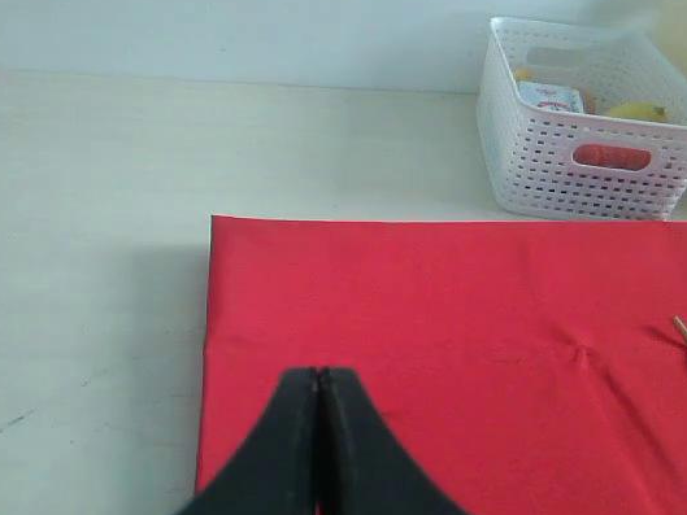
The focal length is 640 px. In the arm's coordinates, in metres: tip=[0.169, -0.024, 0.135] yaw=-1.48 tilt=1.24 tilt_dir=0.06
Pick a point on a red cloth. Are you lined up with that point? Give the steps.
Red cloth: pixel (517, 350)
Going straight down, the gripper lands: below the picture
Gap right in the picture ≈ 0.124 m
Gap up in the picture ≈ 0.165 m
Picture right, in the arm's axes = (cos(yaw), sin(yaw)) = (cos(-1.48), sin(-1.48)) = (0.091, -0.996)
Picture up, in the arm's axes = (-sin(yaw), cos(yaw)) = (0.996, 0.091)
Move = gap right × picture right + gap up × picture up = 0.124 × (0.091, -0.996) + 0.165 × (0.996, 0.091) = (0.176, -0.108) m
Goal = tip + move = (0.169, -0.024) + (0.176, -0.108) = (0.345, -0.132) m
Length of the move = √(0.176² + (-0.108)²) = 0.206 m
Lined up (within 0.02 m)? 0.206 ≥ 0.02, so no
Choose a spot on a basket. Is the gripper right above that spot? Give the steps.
Basket: pixel (529, 143)
Going straight down, the gripper lands: below the picture
Gap right in the picture ≈ 0.160 m
Gap up in the picture ≈ 0.325 m
Picture right, in the arm's axes = (cos(yaw), sin(yaw)) = (cos(-1.48), sin(-1.48)) = (0.091, -0.996)
Picture up, in the arm's axes = (-sin(yaw), cos(yaw)) = (0.996, 0.091)
Move = gap right × picture right + gap up × picture up = 0.160 × (0.091, -0.996) + 0.325 × (0.996, 0.091) = (0.338, -0.130) m
Goal = tip + move = (0.169, -0.024) + (0.338, -0.130) = (0.507, -0.154) m
Length of the move = √(0.338² + (-0.130)²) = 0.362 m
Lined up (within 0.02 m)? 0.362 ≥ 0.02, so no
